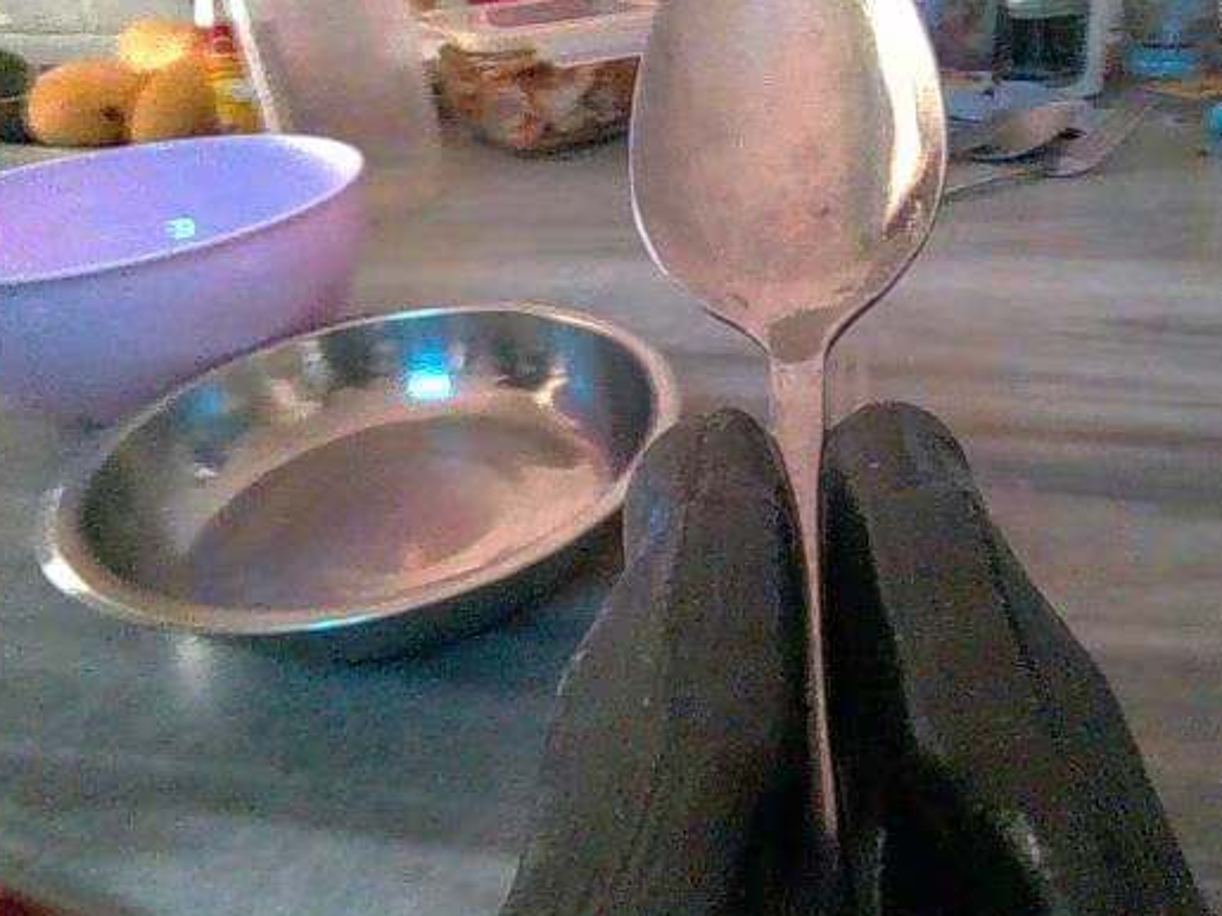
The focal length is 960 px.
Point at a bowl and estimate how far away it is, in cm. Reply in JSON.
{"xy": [371, 485], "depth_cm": 24.2}
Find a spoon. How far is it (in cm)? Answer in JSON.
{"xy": [786, 117], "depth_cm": 12.2}
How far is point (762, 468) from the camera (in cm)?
8.3
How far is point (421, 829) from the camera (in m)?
0.16
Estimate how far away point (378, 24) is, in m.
0.46
